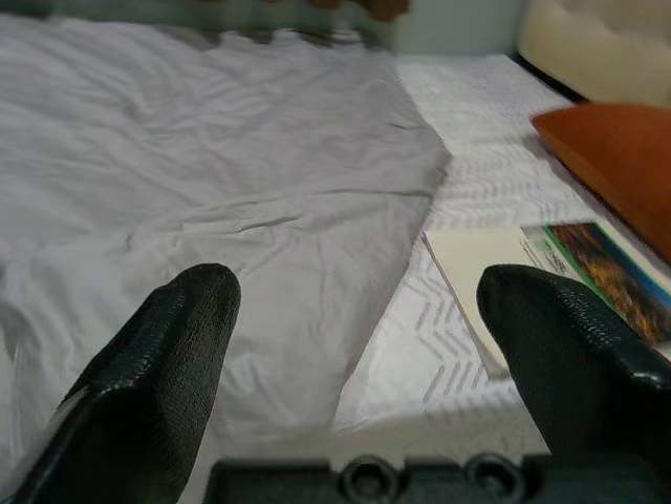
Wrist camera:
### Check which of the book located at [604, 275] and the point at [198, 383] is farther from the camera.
The book located at [604, 275]

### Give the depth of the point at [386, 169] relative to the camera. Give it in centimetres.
About 59.0 cm

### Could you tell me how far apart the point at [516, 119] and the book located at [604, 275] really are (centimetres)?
About 45.4 cm

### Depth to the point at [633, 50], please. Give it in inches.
About 32.1 in

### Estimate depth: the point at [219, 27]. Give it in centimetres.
About 98.2 cm

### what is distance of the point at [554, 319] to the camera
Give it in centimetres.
About 7.4 cm

